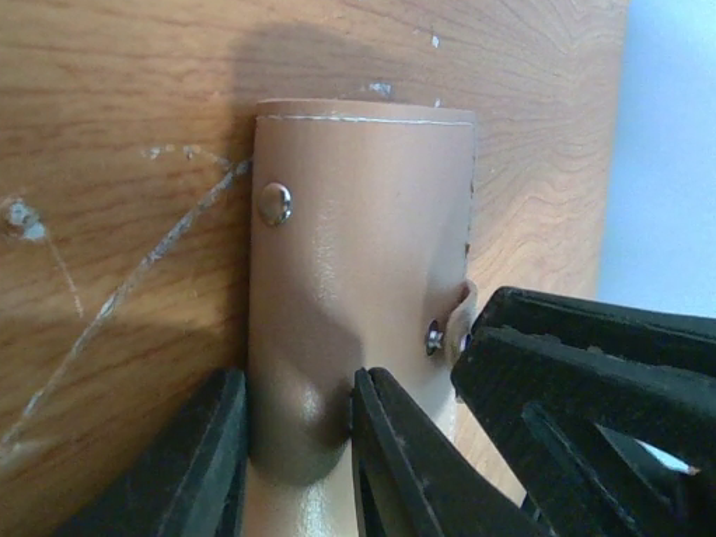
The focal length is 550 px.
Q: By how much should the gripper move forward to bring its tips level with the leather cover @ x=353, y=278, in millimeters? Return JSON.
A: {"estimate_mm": 5}
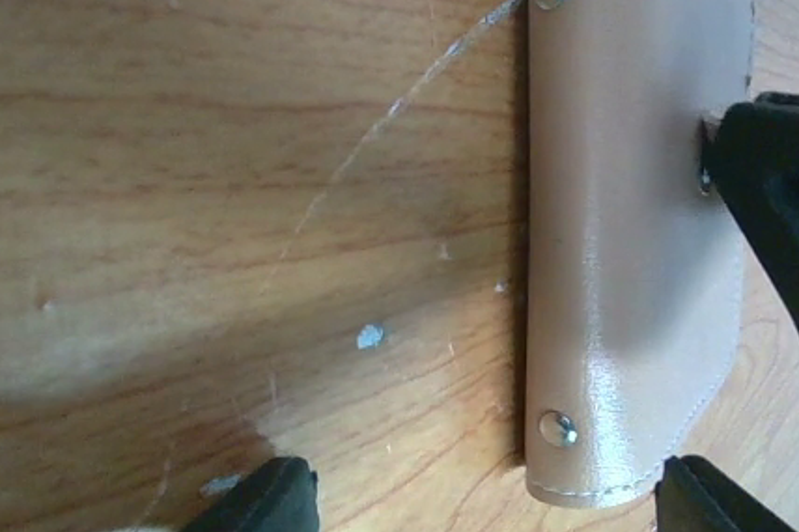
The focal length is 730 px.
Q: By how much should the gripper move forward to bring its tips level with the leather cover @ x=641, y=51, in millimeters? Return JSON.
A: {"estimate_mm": 48}
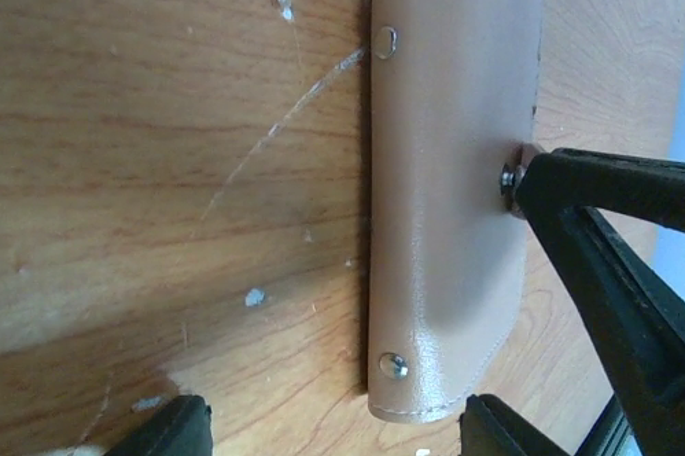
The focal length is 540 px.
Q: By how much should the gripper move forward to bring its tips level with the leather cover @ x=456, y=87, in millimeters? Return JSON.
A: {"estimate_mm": 49}
